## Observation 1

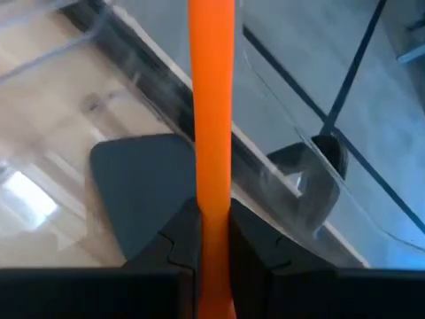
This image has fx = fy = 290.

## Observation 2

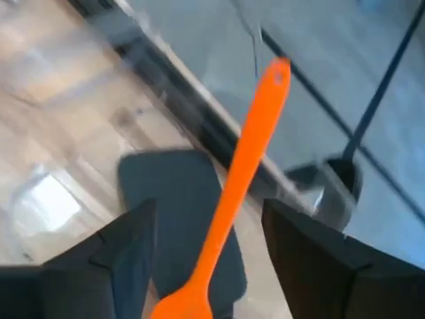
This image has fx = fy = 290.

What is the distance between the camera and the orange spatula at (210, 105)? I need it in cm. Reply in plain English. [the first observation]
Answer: Depth: 8.7cm.
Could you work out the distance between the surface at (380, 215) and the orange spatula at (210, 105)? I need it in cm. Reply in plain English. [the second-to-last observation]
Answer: The distance is about 232.5cm.
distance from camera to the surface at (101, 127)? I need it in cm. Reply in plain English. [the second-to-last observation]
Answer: About 19.7cm.
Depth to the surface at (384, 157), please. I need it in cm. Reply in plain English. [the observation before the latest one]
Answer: I'd estimate 231.8cm.
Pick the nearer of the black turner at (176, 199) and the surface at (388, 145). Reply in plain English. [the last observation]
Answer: The black turner at (176, 199), it seems.
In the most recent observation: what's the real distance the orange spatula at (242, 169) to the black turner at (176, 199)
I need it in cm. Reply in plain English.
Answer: I get 7.1cm.
